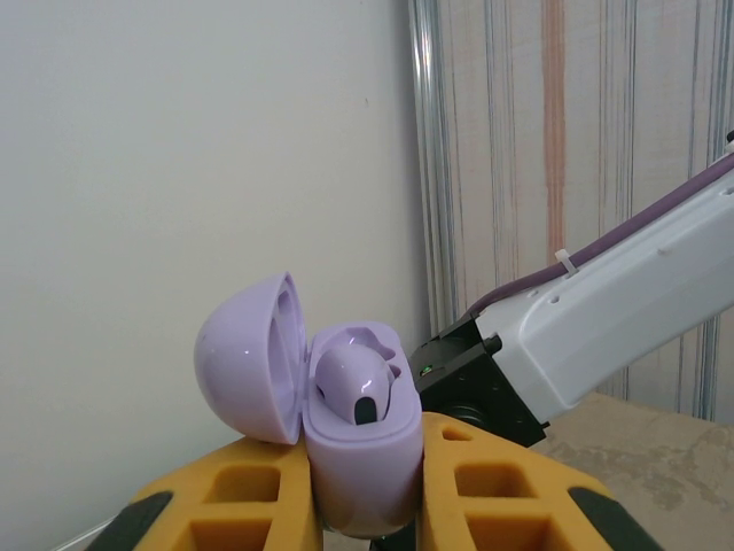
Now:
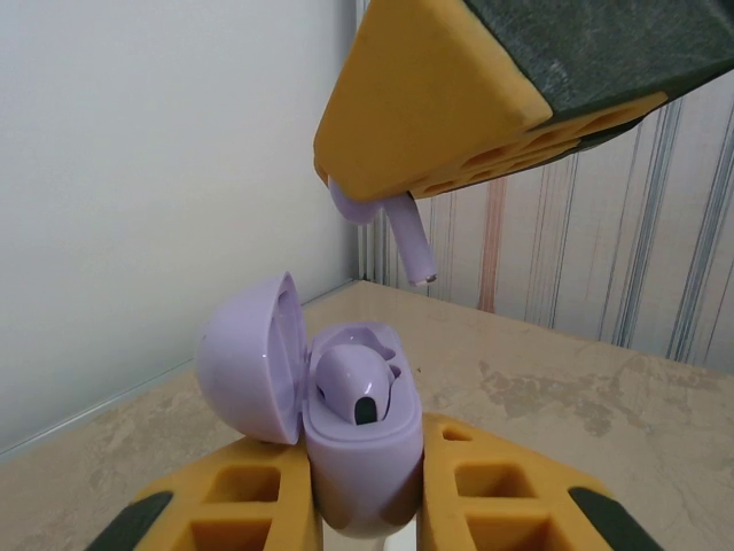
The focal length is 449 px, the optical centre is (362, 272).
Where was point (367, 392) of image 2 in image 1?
moved
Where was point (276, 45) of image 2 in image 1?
[351, 157]
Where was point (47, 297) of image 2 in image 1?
[174, 376]
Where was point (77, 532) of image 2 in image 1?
out of view
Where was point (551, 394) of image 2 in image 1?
[618, 465]
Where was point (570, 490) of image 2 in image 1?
on the gripper
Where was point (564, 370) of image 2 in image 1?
[634, 441]
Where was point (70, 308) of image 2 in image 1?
[190, 384]
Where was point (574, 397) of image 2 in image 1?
[643, 469]
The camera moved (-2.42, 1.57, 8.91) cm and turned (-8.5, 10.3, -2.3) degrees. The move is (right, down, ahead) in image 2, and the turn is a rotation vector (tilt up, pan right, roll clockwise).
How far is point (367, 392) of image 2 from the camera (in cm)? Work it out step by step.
Same point in image 1: it moved, so can't triangulate
Estimated depth ≈ 6.9 cm
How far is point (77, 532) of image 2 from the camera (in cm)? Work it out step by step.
Same point in image 1: out of view, so can't triangulate
Estimated depth ≈ 36.6 cm
